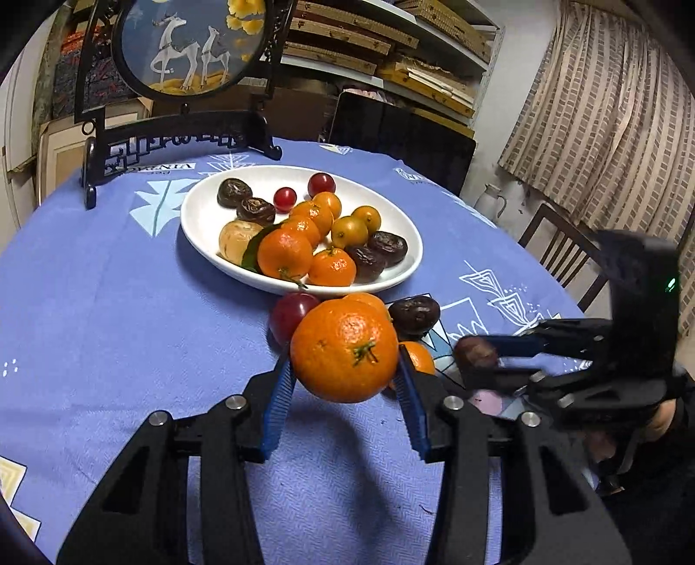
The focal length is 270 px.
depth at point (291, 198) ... 30 cm.
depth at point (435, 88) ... 116 cm.
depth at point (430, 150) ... 139 cm.
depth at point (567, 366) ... 23 cm.
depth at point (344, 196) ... 36 cm.
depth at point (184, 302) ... 18 cm.
